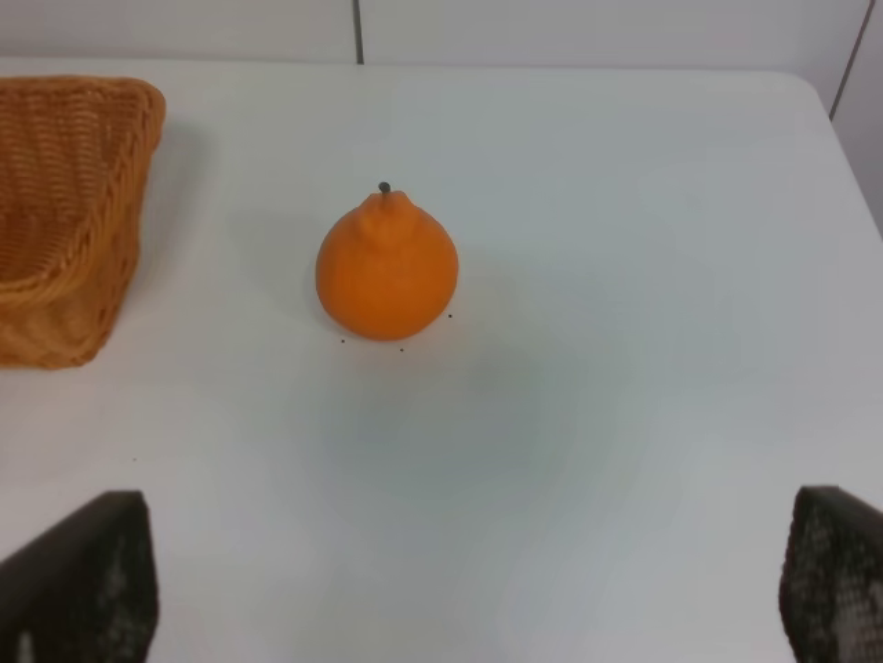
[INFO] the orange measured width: 77 mm
